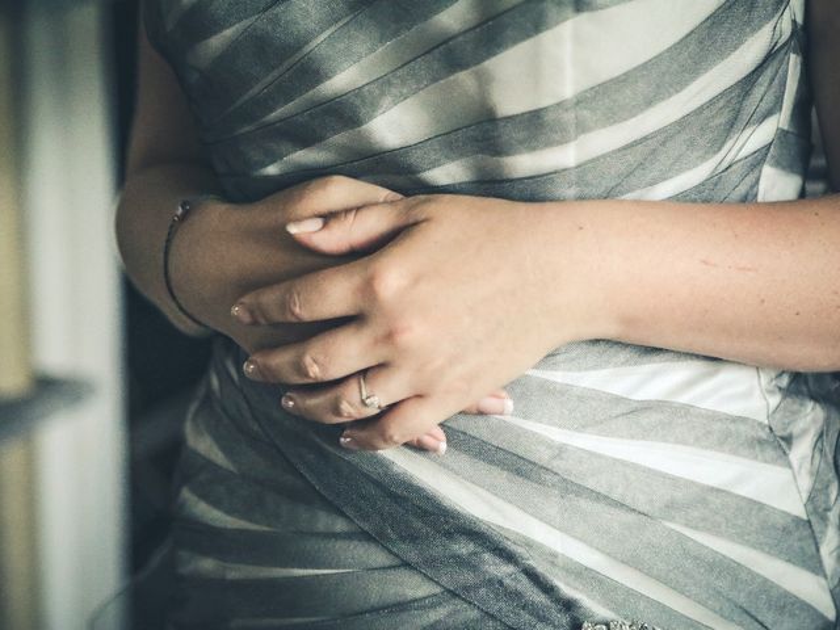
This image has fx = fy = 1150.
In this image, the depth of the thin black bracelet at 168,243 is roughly 0.550 m.
